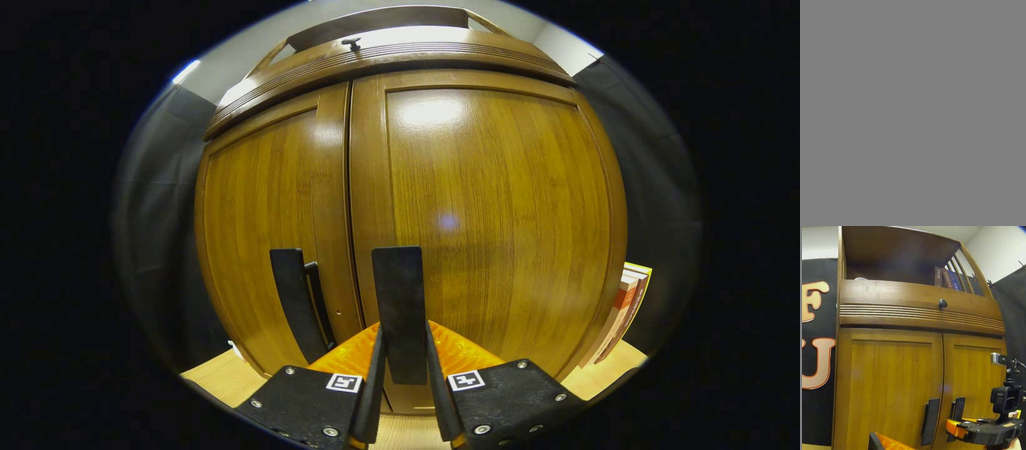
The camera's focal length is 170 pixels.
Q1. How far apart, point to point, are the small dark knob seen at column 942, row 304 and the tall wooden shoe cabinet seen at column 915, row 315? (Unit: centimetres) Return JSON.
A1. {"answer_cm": 9.2}

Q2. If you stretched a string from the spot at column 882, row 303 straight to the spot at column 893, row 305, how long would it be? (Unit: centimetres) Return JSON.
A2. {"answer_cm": 3.0}

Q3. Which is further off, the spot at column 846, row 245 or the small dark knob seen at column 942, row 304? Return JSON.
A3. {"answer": "spot at column 846, row 245"}

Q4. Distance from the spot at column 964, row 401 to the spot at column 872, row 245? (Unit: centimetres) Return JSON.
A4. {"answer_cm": 81.0}

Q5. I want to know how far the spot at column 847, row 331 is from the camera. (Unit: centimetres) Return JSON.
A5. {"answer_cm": 38.1}

